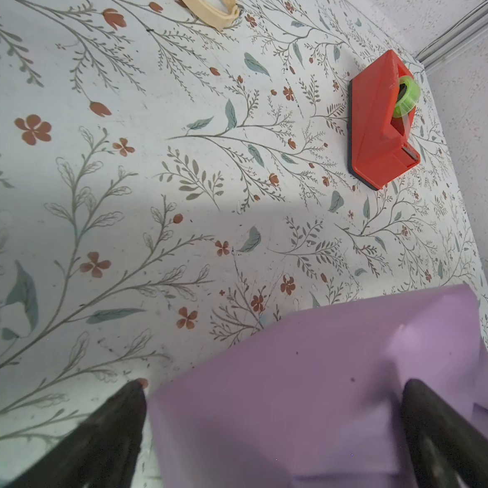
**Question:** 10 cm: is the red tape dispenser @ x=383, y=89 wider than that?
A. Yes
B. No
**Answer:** B

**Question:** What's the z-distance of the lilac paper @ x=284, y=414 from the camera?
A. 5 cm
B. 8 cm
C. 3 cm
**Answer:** B

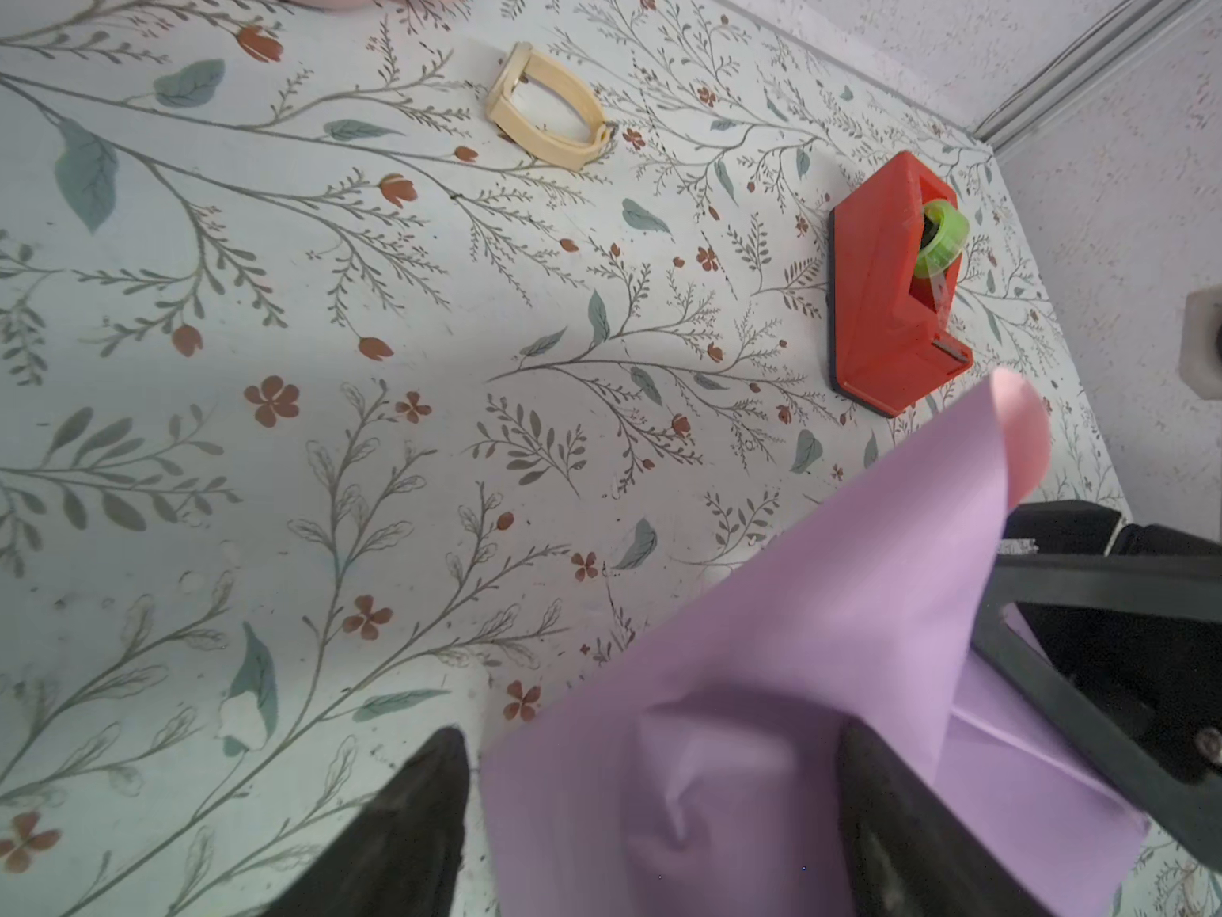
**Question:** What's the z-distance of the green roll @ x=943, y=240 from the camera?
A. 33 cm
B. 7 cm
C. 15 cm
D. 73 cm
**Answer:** A

